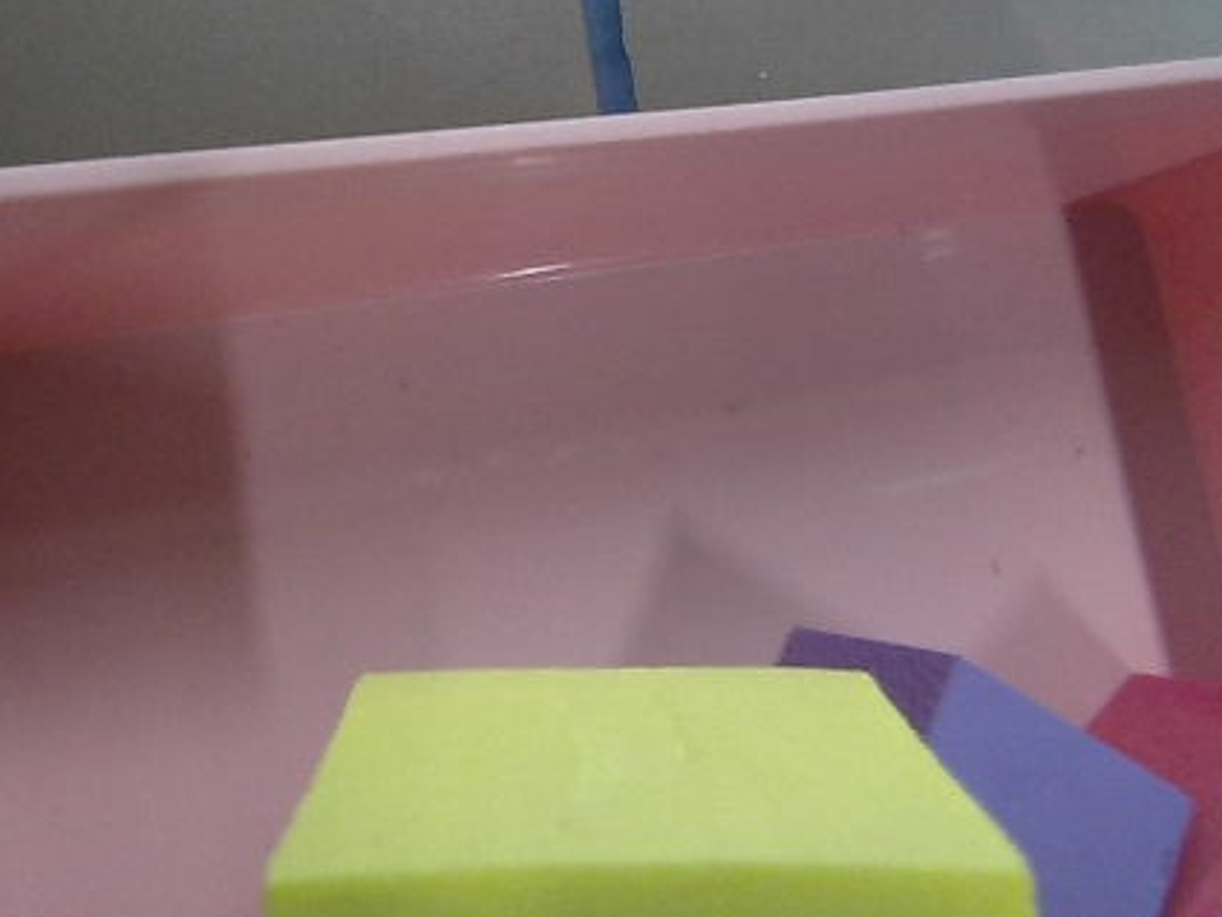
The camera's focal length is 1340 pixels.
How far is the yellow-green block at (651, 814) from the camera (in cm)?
10.9
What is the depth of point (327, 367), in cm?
28.6
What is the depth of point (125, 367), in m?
0.273
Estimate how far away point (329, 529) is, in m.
0.280
